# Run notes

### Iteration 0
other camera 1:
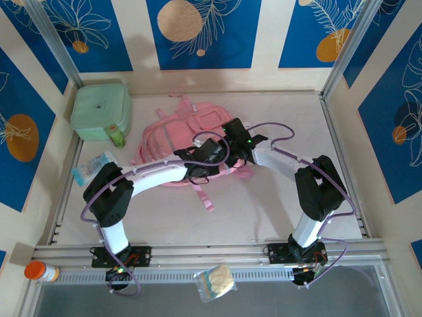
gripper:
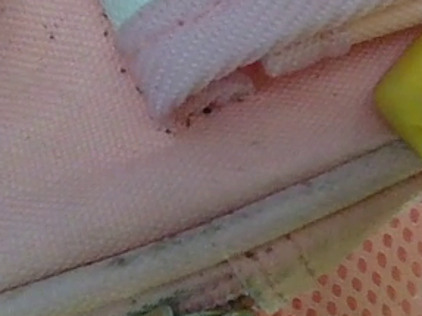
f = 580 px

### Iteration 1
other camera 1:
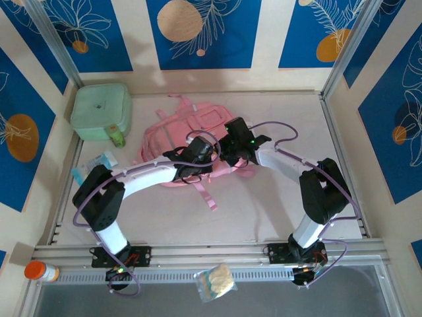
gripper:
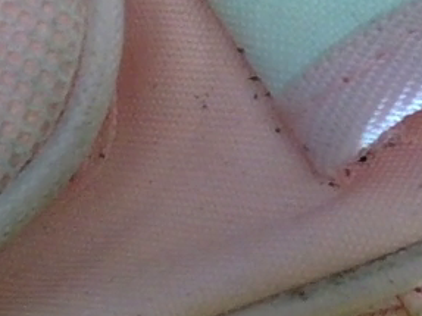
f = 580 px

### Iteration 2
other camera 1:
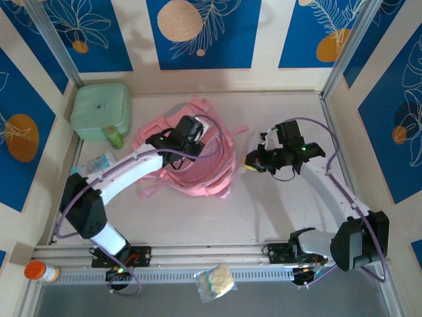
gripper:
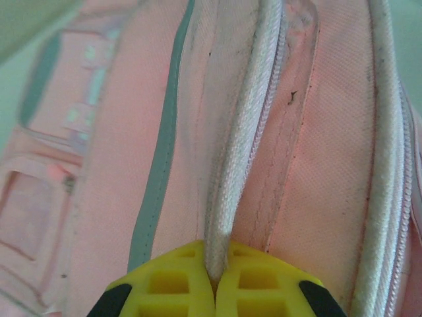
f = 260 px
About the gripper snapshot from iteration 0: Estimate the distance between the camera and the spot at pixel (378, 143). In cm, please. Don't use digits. seven centimetres
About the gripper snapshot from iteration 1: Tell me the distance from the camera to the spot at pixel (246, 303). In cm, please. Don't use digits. seven centimetres
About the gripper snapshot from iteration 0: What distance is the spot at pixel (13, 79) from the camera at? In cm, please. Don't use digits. seven centimetres
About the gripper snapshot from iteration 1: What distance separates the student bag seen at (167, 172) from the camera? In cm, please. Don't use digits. seven centimetres
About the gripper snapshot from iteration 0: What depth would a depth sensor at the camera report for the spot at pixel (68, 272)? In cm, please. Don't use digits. seven centimetres
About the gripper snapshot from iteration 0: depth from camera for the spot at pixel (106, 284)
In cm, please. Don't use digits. seven centimetres
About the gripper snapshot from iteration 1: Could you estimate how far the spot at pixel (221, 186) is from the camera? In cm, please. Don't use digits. seven centimetres
